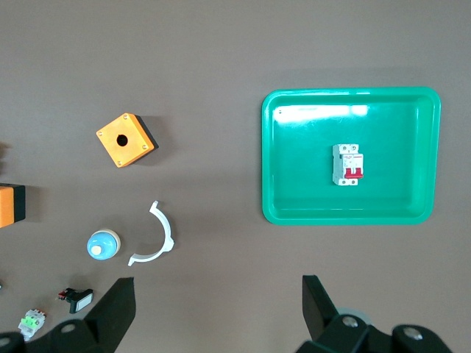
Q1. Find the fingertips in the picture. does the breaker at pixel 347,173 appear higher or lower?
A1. In the picture, the breaker at pixel 347,173 appears higher than the fingertips.

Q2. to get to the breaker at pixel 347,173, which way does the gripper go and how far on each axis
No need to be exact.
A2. The breaker at pixel 347,173 is 211 mm right, 28 mm up and 345 mm forward.

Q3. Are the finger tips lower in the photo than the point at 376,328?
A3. No.

